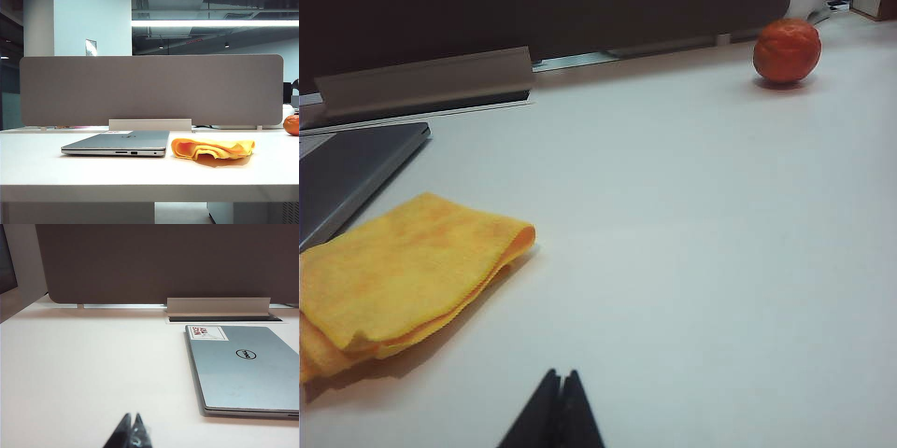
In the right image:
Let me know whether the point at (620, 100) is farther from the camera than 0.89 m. no
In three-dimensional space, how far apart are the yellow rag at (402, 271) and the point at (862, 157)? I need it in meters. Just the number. 0.396
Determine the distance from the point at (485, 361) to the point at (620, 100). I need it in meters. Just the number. 0.420
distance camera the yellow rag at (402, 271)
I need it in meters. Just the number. 0.314
